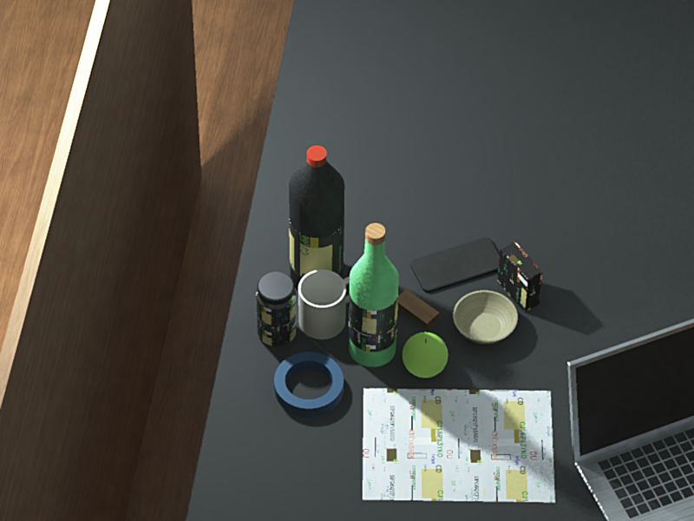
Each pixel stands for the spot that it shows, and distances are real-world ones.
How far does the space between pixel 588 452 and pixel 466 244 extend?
0.46 m

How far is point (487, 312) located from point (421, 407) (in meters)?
0.22

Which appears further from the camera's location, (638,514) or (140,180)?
(140,180)

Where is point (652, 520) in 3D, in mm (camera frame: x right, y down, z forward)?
(468, 398, 4119)

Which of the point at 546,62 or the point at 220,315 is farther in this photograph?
the point at 220,315

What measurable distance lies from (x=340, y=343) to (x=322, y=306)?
91 millimetres

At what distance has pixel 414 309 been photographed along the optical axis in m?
4.36

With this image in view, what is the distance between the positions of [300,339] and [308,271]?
111 millimetres

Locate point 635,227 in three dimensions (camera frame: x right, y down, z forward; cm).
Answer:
(48.1, -5.6, 448.9)

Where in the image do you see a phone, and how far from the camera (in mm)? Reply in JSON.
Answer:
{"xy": [456, 265], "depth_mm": 4426}

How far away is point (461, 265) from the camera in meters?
4.43

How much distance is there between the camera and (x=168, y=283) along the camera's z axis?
5.22 metres

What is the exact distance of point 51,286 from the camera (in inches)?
158.28

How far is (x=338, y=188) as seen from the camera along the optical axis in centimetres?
421.9

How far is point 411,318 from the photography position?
4368 mm

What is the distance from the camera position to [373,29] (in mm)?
4761

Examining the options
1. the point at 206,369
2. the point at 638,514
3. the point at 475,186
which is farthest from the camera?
the point at 206,369

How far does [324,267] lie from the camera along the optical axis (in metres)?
4.33
